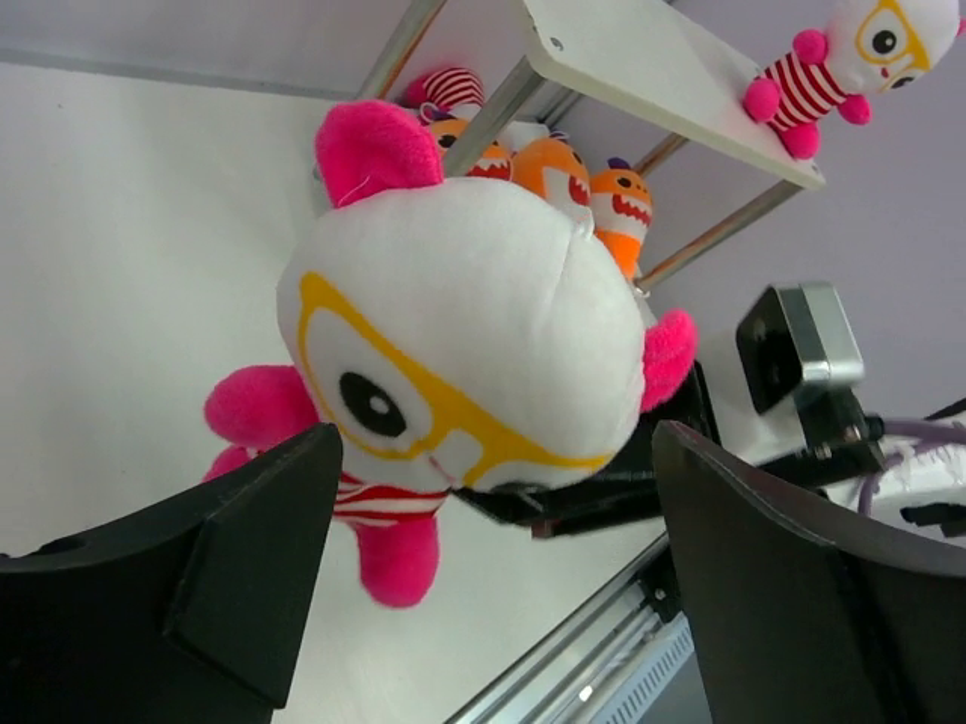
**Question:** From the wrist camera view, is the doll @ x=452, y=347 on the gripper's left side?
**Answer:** Yes

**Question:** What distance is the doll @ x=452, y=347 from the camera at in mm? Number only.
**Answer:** 144

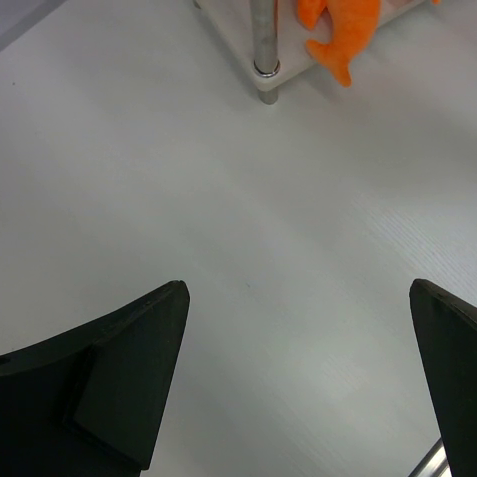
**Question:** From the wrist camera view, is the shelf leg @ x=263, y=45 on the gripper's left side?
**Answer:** Yes

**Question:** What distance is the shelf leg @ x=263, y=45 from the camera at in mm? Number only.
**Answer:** 376

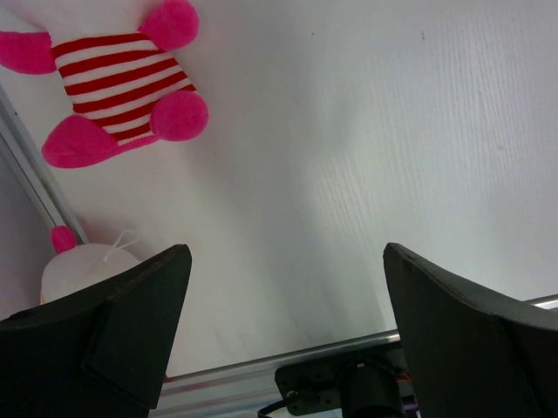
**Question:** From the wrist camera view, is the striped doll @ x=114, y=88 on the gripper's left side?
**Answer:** Yes

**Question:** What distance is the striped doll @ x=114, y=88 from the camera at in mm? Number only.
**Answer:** 227

